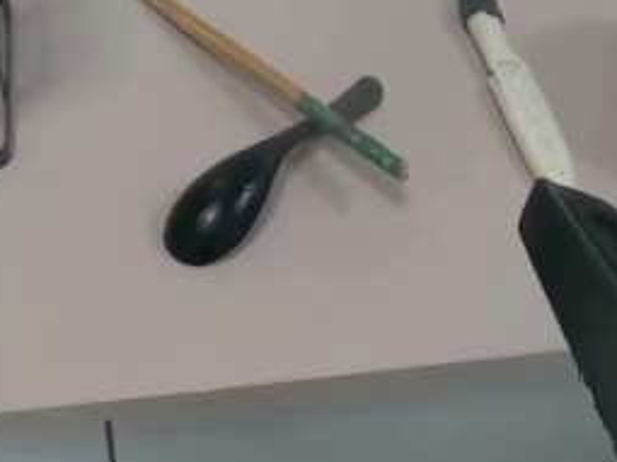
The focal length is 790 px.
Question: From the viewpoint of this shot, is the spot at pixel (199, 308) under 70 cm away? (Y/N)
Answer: Y.

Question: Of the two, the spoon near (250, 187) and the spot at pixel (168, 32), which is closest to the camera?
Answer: The spoon near (250, 187).

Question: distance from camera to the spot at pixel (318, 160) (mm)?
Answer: 417 mm.

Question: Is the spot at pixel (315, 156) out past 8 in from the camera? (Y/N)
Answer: Y.

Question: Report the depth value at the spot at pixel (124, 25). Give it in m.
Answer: 0.474 m.

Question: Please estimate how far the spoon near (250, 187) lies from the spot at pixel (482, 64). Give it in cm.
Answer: 20.7 cm.

